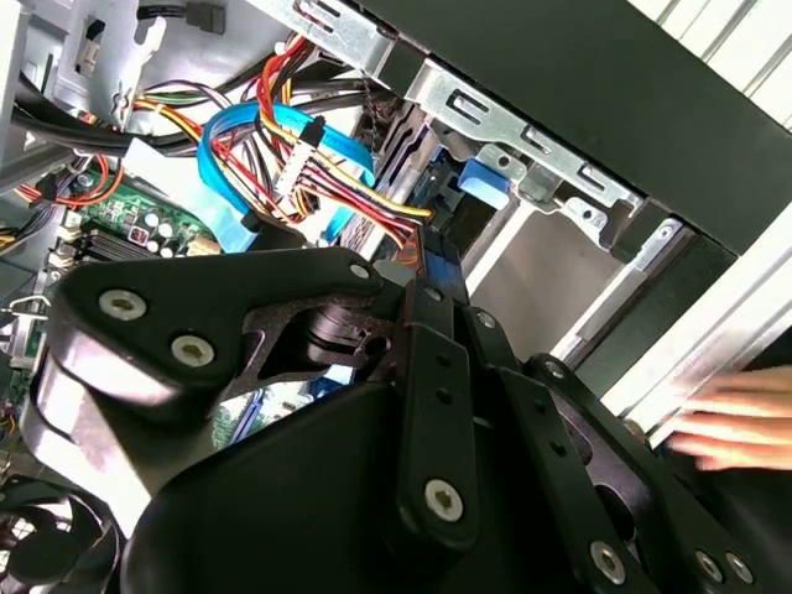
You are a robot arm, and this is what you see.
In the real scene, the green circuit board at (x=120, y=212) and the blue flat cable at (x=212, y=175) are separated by 21.5 cm, point to point.
